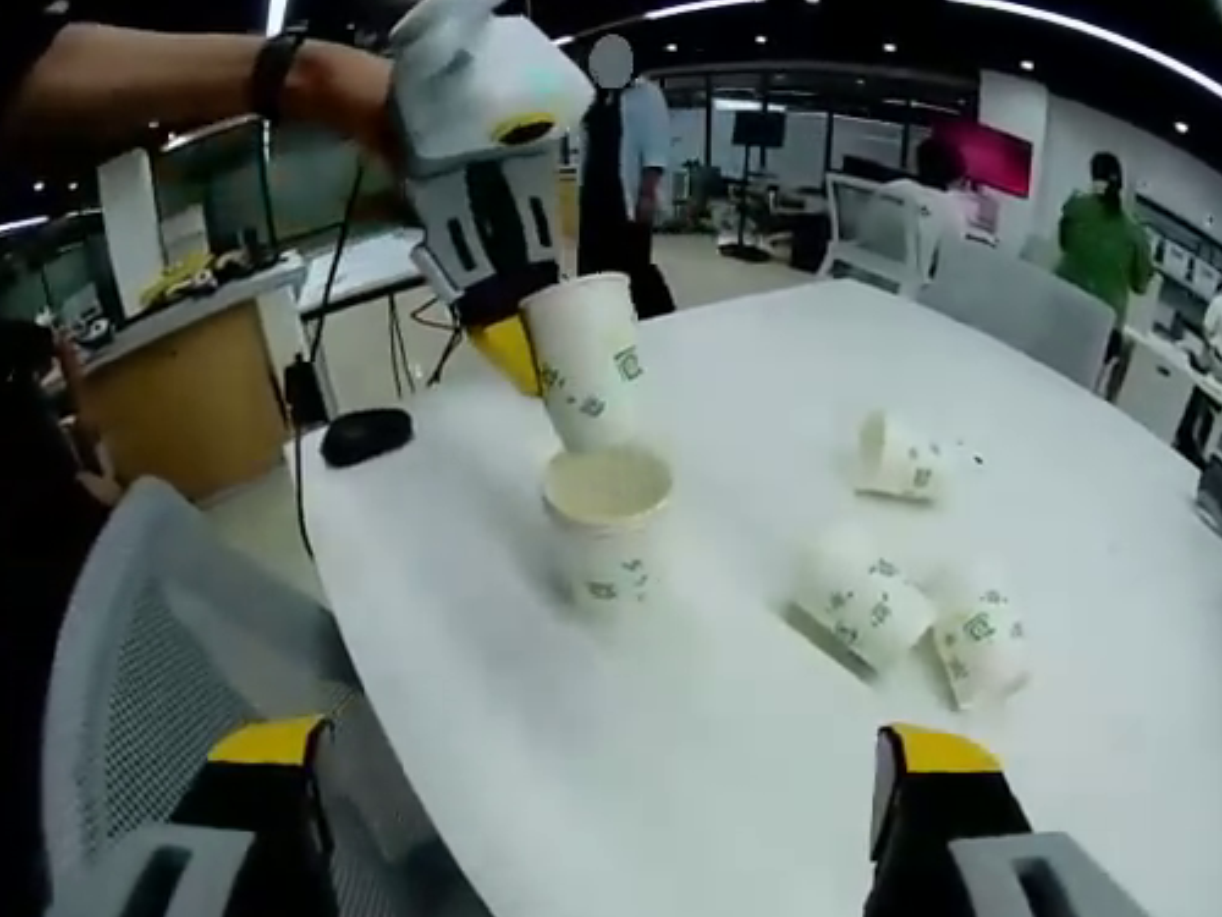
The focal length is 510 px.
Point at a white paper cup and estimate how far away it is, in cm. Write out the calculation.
Position in the image: (580, 319)
Edges: (572, 281), (601, 447)
Apparent span = sqrt((601 - 572)^2 + (447 - 281)^2) = 169 px
Actual span ≈ 8.4 cm
Depth = focal length * actual span / apparent span = 510 * 8.4 / 169 = 25.3 cm
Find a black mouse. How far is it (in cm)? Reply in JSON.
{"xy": [358, 438], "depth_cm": 46.5}
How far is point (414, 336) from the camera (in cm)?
256.6
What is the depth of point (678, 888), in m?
0.18
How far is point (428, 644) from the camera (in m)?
0.30
